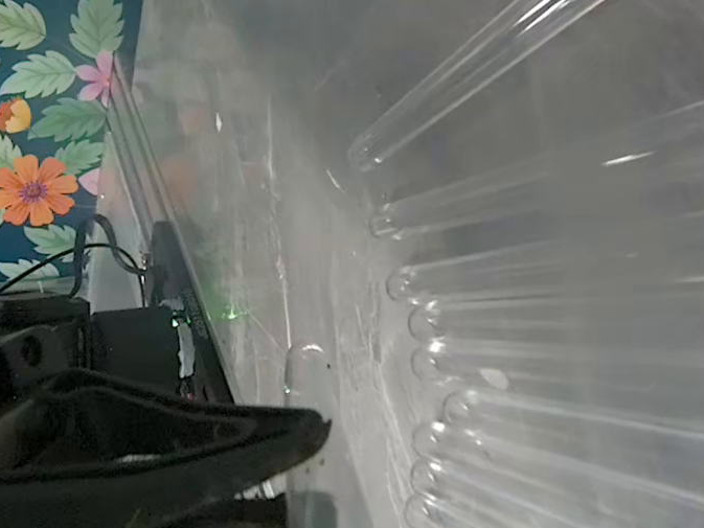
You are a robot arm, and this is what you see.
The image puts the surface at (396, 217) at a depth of 0.279 metres.
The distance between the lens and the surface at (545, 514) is 0.222 metres.
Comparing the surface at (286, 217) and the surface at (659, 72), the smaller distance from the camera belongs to the surface at (659, 72).
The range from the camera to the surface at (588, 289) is 0.202 metres.
